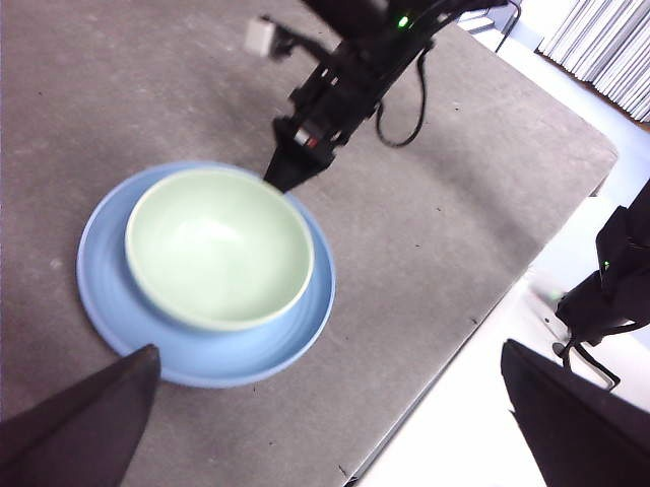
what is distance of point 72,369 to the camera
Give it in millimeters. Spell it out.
Three hundred forty-one millimetres.
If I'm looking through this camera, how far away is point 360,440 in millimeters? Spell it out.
Three hundred seventy-eight millimetres.
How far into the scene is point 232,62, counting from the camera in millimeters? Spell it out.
Six hundred forty-six millimetres.
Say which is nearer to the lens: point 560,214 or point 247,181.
Point 247,181.
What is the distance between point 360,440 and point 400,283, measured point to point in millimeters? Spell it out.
One hundred seventy-five millimetres.
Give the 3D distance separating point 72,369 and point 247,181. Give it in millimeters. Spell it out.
Two hundred two millimetres.
